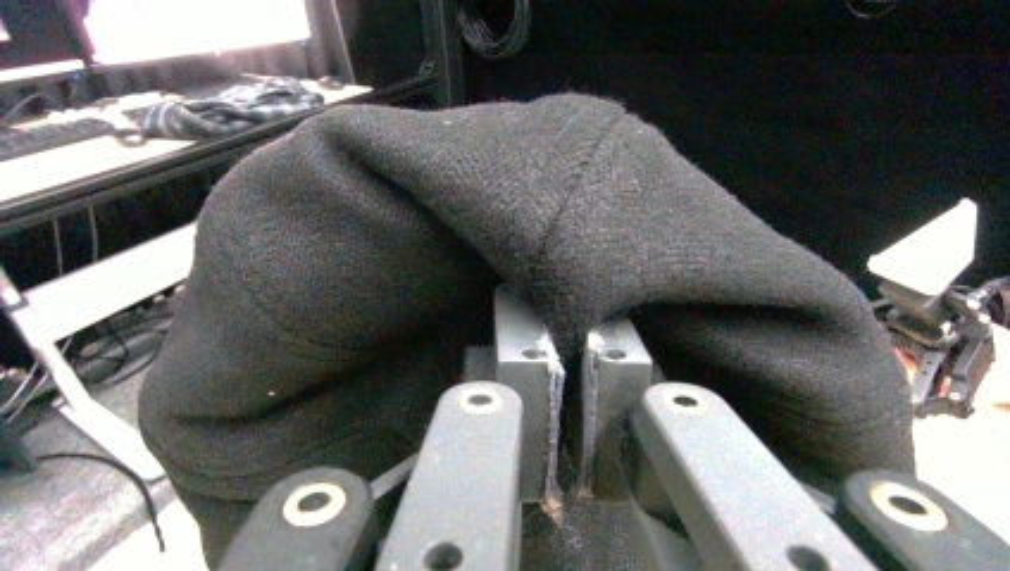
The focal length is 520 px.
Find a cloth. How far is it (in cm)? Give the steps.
Pixel: (253, 103)
Edge pixels: (143, 130), (308, 92)
Apparent size = √((308 - 143)² + (130 - 92)²) = 169 px
Physical size ≈ 35.5 cm
Distance = focal length × physical size / apparent size = 520 × 35.5 / 169 = 109.2 cm
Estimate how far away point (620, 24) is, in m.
1.255
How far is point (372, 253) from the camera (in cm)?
9.4
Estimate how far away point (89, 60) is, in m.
1.224
